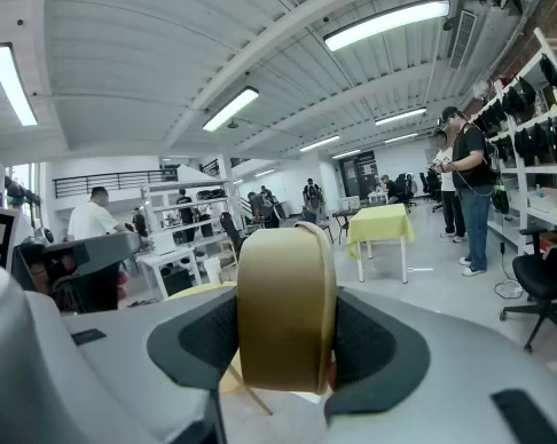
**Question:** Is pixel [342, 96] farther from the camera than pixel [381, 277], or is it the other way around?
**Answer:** pixel [342, 96]

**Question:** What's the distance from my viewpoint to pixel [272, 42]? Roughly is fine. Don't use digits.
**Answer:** one hundred nine centimetres

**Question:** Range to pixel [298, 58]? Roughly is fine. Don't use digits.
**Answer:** one hundred fifty-five centimetres

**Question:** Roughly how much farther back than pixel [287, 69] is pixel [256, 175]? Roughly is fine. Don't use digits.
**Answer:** four hundred thirty-five centimetres

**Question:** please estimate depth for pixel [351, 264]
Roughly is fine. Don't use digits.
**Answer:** two hundred forty-one centimetres

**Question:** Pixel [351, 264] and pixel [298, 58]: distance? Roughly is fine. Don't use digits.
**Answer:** two hundred ninety-one centimetres

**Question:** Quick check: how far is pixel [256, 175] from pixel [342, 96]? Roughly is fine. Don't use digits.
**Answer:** four hundred sixteen centimetres

